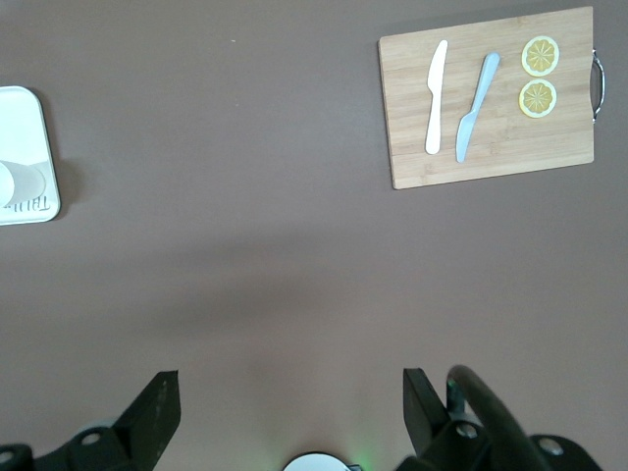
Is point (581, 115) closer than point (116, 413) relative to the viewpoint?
Yes

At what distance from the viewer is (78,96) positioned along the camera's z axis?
2.029 feet

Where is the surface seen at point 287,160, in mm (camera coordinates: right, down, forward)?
(-49, -128, 636)

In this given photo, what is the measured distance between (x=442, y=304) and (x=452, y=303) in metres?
0.019

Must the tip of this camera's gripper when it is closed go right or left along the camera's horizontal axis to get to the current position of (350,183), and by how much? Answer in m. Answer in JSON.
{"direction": "right", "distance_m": 0.069}

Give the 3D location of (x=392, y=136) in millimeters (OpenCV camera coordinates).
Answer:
(123, -163, 616)

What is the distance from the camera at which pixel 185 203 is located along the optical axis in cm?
64.7

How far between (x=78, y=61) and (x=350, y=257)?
0.552 meters

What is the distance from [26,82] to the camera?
61.5cm

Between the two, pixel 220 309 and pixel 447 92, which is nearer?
pixel 447 92

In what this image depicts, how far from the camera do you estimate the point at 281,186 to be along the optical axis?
643mm

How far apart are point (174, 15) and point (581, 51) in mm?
652

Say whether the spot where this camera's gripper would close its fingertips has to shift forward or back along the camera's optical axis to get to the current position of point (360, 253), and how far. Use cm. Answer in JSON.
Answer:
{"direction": "forward", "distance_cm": 49.8}

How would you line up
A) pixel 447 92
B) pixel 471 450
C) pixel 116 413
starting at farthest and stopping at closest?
pixel 116 413, pixel 447 92, pixel 471 450

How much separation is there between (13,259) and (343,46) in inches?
26.60

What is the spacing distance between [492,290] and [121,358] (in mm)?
682

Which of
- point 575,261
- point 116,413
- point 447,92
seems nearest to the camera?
point 447,92

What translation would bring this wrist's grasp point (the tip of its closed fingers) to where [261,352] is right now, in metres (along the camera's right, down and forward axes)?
(-0.089, 0.151, 0.525)

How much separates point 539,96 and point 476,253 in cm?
27.4

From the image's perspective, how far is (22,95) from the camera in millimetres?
610

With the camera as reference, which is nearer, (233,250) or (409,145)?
(409,145)

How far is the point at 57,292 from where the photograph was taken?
2.203ft

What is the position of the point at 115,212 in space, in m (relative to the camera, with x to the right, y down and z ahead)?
(-0.345, -0.042, 0.649)

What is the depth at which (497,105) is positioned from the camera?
610 mm

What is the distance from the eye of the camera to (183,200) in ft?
2.119

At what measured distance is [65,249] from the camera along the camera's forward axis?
0.659 meters

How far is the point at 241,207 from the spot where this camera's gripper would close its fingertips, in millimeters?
510
